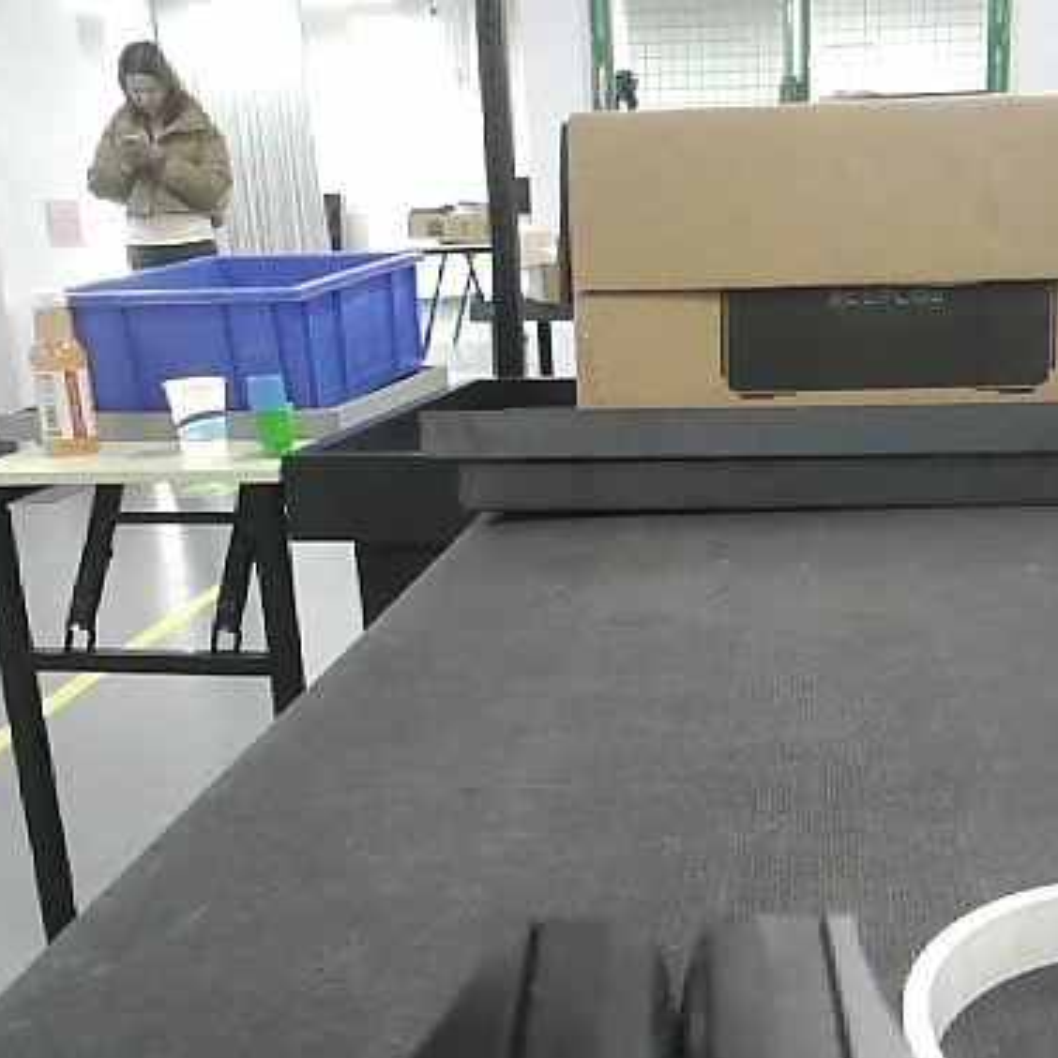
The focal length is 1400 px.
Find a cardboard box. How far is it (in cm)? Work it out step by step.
Position in the image: (1000, 246)
Edge pixels: (890, 102), (898, 400)
Size in the image = √((898 − 890)² + (400 − 102)²) = 298 px
Physical size ≈ 21.0 cm
Distance = focal length × physical size / size in the image = 1400 × 21.0 / 298 = 98.7 cm
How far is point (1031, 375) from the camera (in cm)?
103.0
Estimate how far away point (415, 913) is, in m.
0.496
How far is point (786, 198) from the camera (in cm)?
101.5
